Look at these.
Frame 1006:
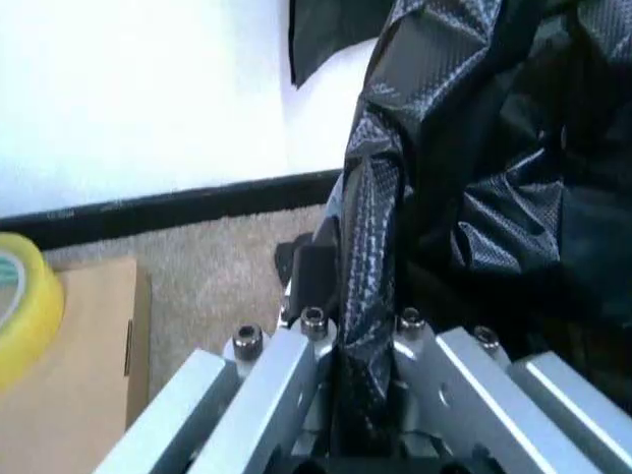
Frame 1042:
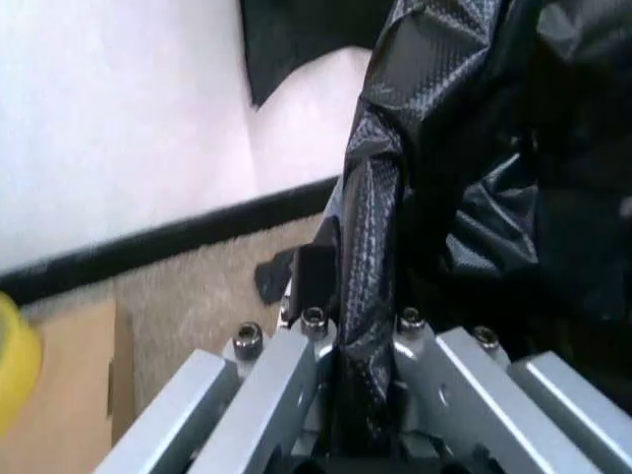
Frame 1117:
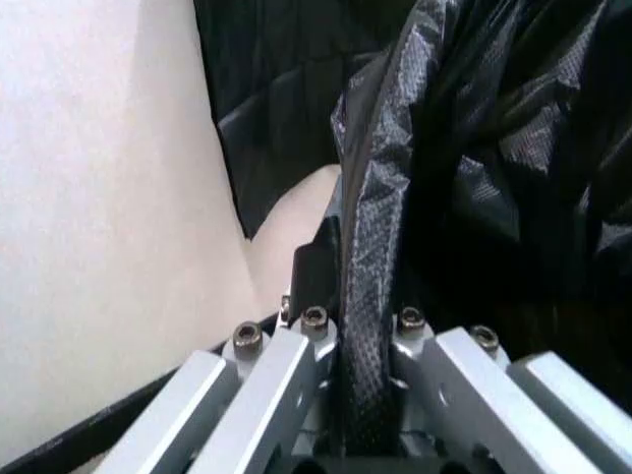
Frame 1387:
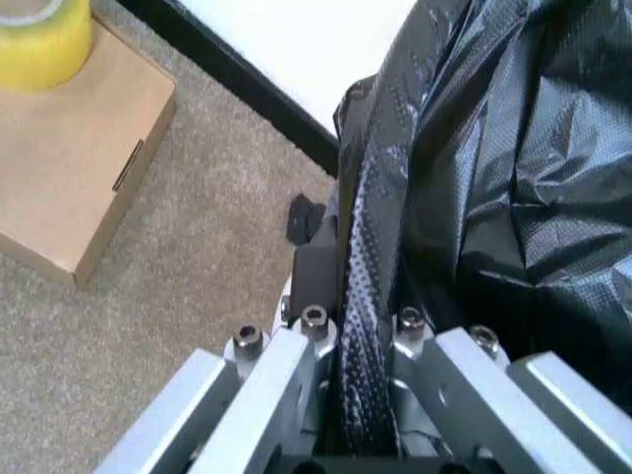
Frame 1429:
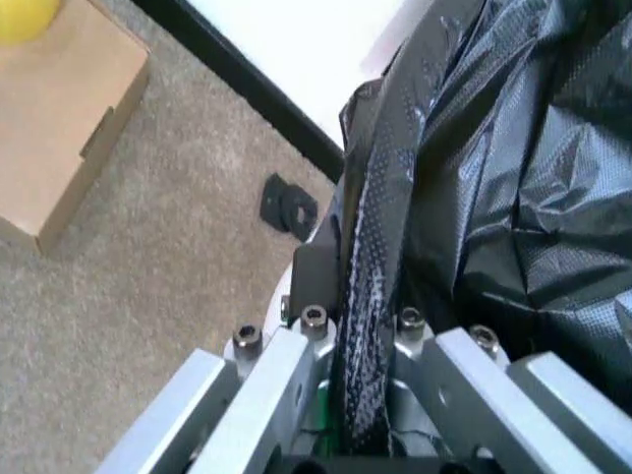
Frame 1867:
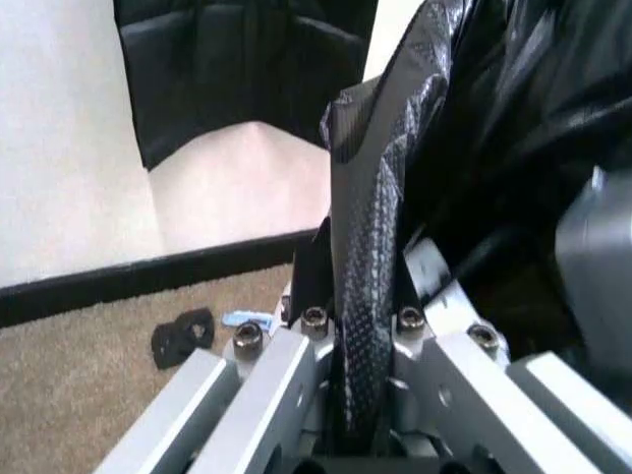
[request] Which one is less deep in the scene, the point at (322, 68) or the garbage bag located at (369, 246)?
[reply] The garbage bag located at (369, 246)
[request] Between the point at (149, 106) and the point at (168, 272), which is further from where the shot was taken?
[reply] The point at (168, 272)
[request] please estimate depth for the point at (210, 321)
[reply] 51.8 centimetres
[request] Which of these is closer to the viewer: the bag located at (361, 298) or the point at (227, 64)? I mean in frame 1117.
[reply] The bag located at (361, 298)
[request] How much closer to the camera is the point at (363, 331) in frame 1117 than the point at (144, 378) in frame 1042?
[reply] 33.3 centimetres
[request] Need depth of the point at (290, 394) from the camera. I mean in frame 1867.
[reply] 7.5 centimetres
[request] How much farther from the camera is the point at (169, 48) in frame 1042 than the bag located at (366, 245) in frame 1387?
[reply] 26.2 centimetres
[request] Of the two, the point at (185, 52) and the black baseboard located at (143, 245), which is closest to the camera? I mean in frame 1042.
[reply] The point at (185, 52)
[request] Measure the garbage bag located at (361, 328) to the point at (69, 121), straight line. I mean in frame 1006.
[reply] 41.7 centimetres
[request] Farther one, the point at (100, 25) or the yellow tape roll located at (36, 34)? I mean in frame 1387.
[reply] The point at (100, 25)
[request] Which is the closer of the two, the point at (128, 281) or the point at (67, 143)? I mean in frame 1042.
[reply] The point at (67, 143)
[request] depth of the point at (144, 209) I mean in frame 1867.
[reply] 45.3 centimetres
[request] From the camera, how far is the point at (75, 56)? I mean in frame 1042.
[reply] 32.3 centimetres
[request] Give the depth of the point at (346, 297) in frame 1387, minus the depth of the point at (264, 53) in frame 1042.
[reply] -24.9 centimetres
